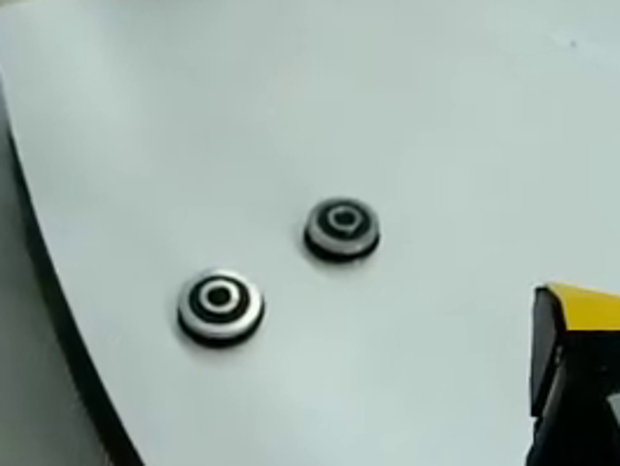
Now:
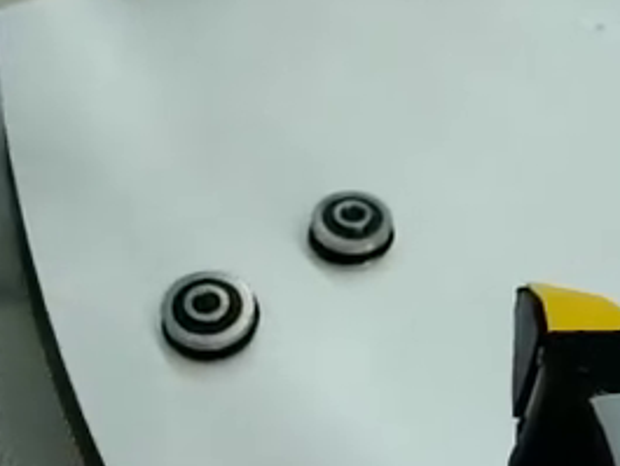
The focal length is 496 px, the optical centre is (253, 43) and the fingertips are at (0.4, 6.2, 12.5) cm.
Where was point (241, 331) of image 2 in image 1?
[249, 322]
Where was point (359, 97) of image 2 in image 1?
[346, 108]
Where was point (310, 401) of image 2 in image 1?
[311, 384]
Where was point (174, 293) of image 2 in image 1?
[189, 287]
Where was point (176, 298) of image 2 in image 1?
[192, 292]
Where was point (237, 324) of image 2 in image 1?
[246, 316]
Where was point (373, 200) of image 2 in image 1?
[362, 206]
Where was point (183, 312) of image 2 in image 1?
[198, 304]
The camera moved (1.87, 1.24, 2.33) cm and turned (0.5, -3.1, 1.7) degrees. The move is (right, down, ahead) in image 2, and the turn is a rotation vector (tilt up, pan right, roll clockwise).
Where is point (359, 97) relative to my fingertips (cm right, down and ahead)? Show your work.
Match in image 1: (346, 108)
Lens distortion: small
Corrected for the turn = (346, 108) rotated by (-0.5, 3.1, -1.7) degrees = (376, 110)
Shift in x = 376 - 359 = 17 px
Pixels from centre = 376 - 253 = 123 px
Depth = (focal length × move right - pixels from centre × move ahead) / shift = (496 × 1.87 - 123 × 2.33) / 17 = (927.52 - 286.59) / 17 = 640.93 / 17 = 37.7 cm
Right of the camera = (x - centre x) × depth / focal length = (359 - 253) × 37.7 / 496 = 8.1 cm
Down from the camera = (y - centre y) × depth / focal length = (97 - 43) × 37.7 / 496 = 4.1 cm
From the fingertips = (right, down, depth) - fingertips = (8.1, 4.1, 37.7) - (0.4, 6.2, 12.5) = (7.7, -2.1, 25.2) cm
Between the fingers? no
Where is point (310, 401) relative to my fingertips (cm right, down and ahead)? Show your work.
Match in image 1: (311, 384)
Lens distortion: too large to triangulate
Depth by eye ≈ 16.5 cm
Right of the camera ≈ 2.3 cm
Down from the camera ≈ 14.7 cm
From the fingertips = (right, down, depth) - fingertips = (2.3, 14.7, 16.5) - (0.4, 6.2, 12.5) = (1.9, 8.5, 4.0) cm
Between the fingers? no
